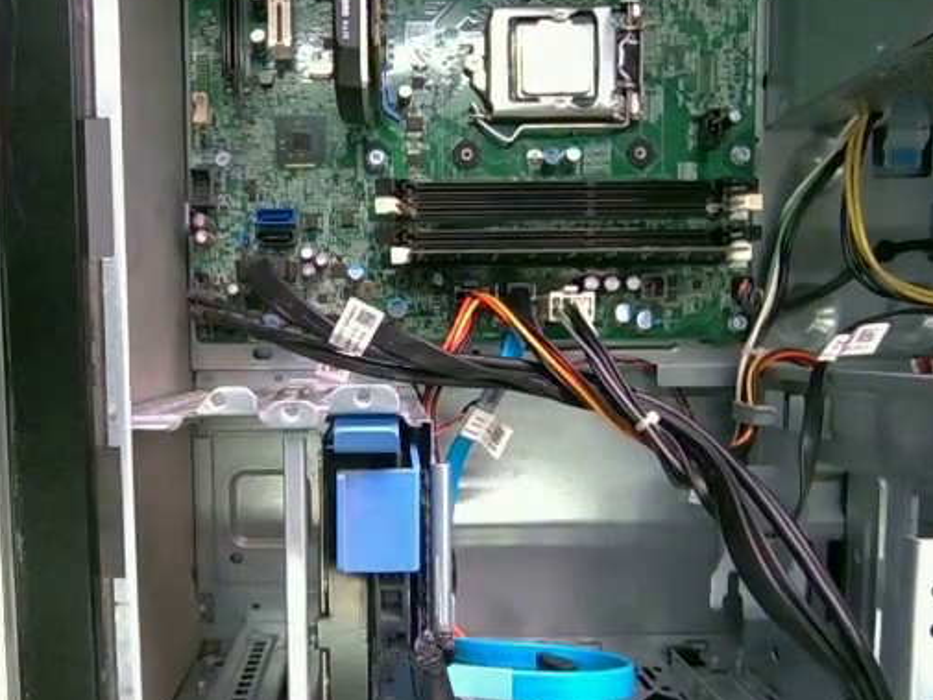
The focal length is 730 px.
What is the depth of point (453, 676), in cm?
18.0
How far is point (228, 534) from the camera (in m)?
0.342
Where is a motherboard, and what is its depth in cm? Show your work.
Pixel: (429, 122)
Edges: (191, 142), (754, 142)
Size in the image = 754 - 191 = 563 px
Physical size ≈ 24.5 cm
Distance from the camera = focal length · physical size / size in the image = 730 · 24.5 / 563 = 31.8 cm
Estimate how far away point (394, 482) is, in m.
0.184
